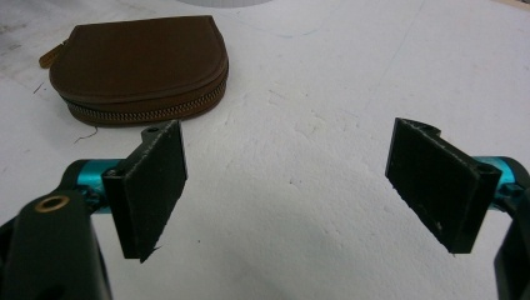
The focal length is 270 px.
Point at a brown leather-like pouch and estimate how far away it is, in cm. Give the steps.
Position in the image: (139, 71)
Edge pixels: (50, 79), (228, 64)
Size in the image = √((228 − 50)² + (79 − 64)²) = 179 px
True size ≈ 10.2 cm
Depth = focal length × true size ÷ size in the image = 270 × 10.2 ÷ 179 = 15.4 cm
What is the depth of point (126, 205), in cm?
6.9
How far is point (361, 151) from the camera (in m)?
0.17
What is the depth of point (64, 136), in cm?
16.5
